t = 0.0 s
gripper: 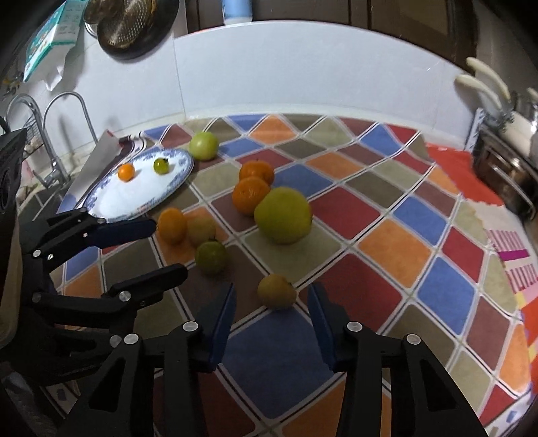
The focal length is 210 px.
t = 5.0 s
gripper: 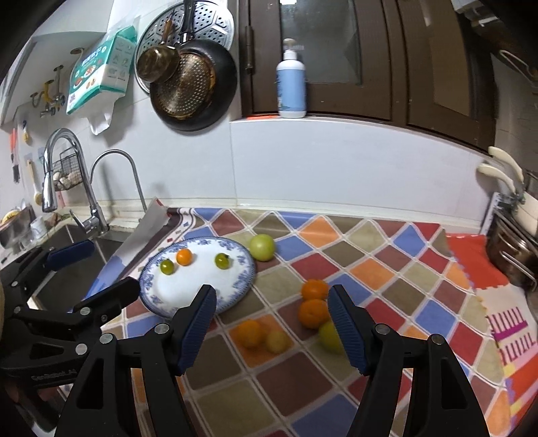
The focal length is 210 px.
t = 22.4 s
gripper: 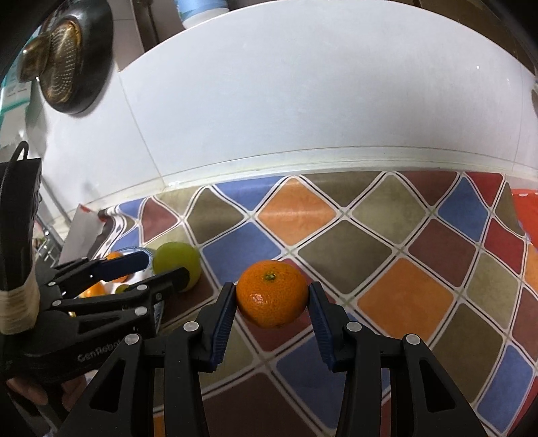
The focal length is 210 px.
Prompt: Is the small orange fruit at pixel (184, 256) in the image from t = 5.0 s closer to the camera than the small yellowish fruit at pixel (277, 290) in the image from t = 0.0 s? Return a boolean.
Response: False

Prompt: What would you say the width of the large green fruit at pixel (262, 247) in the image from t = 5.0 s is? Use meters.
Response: 0.047 metres.

